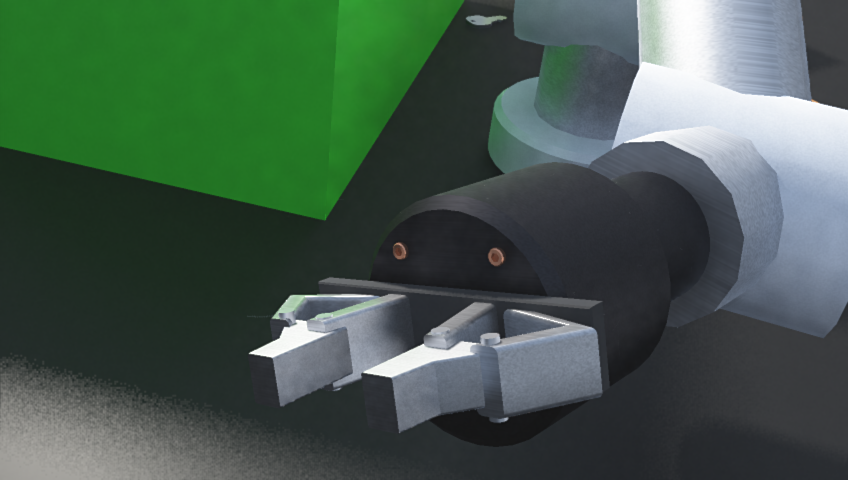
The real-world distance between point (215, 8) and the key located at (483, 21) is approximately 36.0 cm.
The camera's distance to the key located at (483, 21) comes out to 83.3 cm.
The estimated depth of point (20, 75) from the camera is 56.4 cm.
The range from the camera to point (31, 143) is 58.8 cm.
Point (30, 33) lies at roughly 54.8 cm from the camera.
